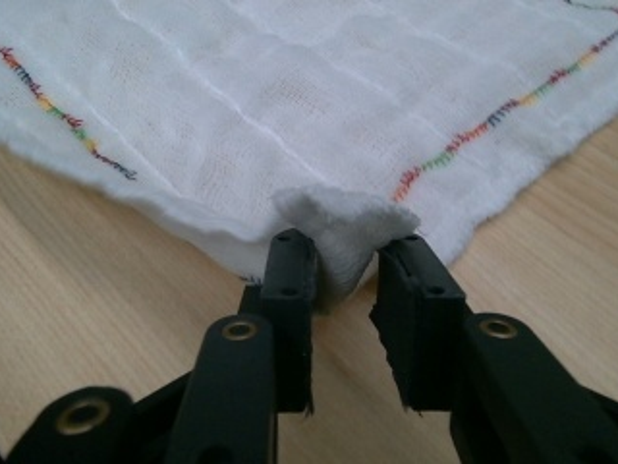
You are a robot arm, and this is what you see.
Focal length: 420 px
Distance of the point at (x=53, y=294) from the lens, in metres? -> Along the camera's viewing axis, the point at (x=53, y=294) is 0.138 m out.
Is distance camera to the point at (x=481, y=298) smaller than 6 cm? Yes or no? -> no
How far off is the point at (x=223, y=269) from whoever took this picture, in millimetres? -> The estimated depth of the point at (x=223, y=269) from the camera is 137 mm.
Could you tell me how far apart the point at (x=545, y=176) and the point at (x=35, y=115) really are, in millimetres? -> distance from the point at (x=545, y=176) to the point at (x=35, y=115) is roughly 206 mm
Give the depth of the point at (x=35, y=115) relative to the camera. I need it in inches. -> The distance from the camera to the point at (x=35, y=115) is 6.7 in.
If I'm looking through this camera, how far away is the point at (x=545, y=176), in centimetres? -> The depth of the point at (x=545, y=176) is 16.3 cm.
